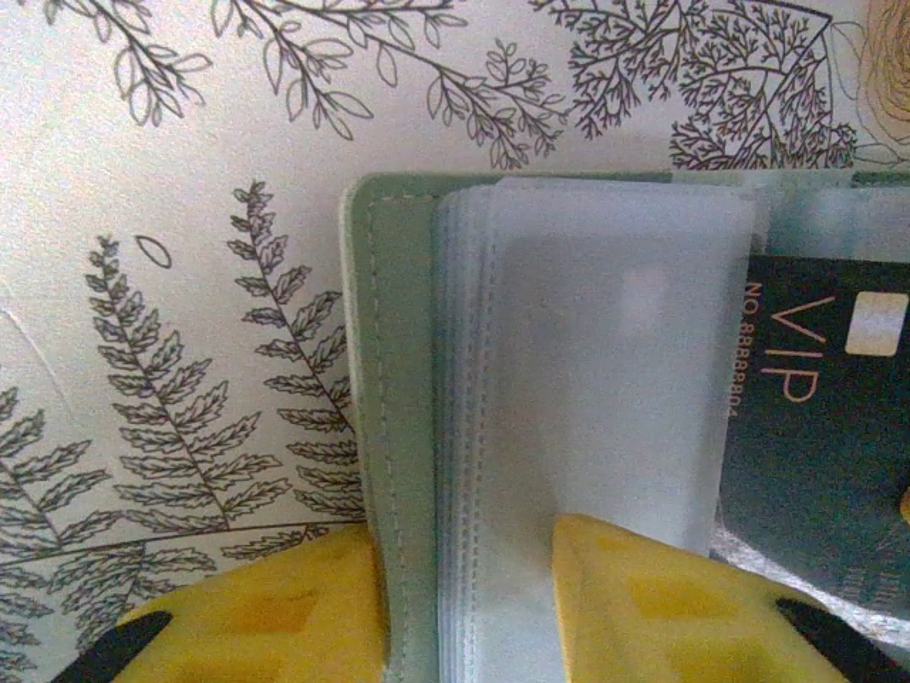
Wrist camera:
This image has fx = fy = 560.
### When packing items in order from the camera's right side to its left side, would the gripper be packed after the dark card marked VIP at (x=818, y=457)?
Yes

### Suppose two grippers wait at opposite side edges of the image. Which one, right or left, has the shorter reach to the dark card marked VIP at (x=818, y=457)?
Right

